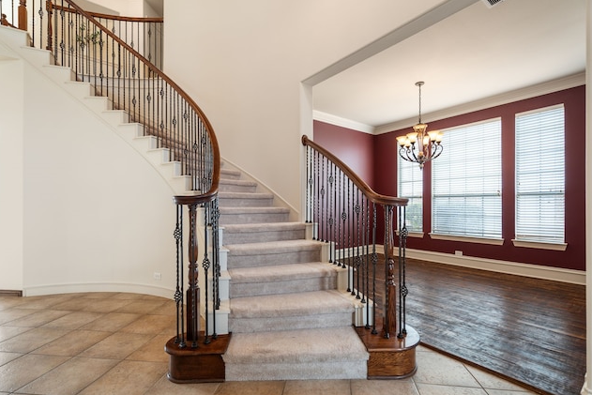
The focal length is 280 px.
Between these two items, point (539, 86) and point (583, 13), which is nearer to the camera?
point (583, 13)

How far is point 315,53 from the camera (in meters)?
3.24

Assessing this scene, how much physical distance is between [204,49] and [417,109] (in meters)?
4.18

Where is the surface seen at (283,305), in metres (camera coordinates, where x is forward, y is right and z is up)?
(2.17, -0.09, -0.84)

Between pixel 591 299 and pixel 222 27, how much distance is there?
17.5 feet

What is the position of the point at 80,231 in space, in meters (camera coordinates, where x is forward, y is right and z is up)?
(3.64, -2.81, -0.44)

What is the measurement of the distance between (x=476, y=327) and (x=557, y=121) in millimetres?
3770

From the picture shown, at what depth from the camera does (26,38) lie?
3544 mm

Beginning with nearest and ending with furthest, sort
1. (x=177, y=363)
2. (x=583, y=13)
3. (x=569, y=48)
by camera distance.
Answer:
(x=177, y=363) < (x=583, y=13) < (x=569, y=48)

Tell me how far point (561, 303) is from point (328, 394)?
3.35m

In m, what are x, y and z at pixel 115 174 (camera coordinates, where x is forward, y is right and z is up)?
(3.62, -2.33, 0.30)

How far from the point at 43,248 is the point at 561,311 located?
6.16 m

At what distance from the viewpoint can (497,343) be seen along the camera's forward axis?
2309 mm

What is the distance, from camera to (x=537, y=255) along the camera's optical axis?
14.7 ft

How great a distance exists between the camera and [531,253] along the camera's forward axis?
4535mm

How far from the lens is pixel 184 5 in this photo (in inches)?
194

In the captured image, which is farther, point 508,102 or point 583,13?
point 508,102

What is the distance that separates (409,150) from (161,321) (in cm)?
416

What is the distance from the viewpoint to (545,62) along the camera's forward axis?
3.79 metres

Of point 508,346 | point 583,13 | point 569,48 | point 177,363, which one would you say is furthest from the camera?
point 569,48

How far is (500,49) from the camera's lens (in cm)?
350

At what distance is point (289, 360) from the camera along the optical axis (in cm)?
185

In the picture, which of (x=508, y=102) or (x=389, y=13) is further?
(x=508, y=102)
